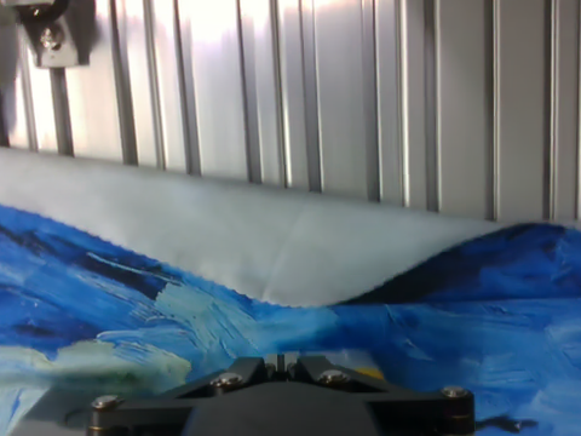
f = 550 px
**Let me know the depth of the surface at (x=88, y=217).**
35.4 cm

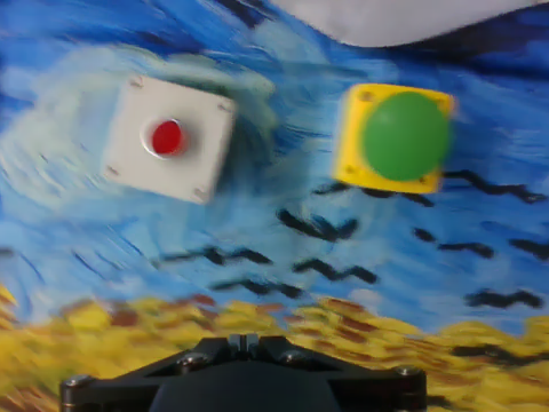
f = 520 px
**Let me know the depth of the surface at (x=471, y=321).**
45.8 cm

